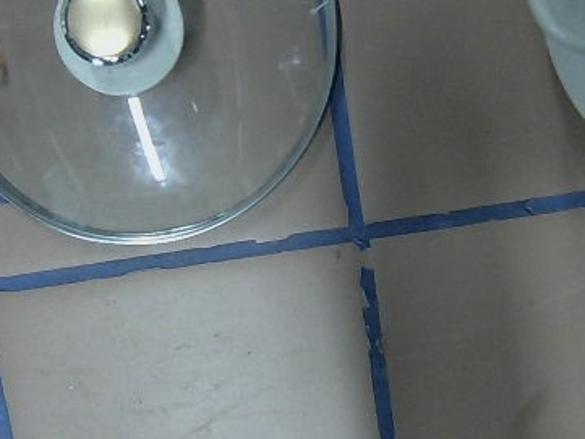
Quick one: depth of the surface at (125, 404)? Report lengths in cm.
47 cm

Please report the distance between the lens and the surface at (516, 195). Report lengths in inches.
18 in

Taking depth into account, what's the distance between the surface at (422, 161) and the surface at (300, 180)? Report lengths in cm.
7 cm

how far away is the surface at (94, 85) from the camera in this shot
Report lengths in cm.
42 cm

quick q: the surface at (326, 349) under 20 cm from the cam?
no

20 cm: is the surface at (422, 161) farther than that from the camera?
yes

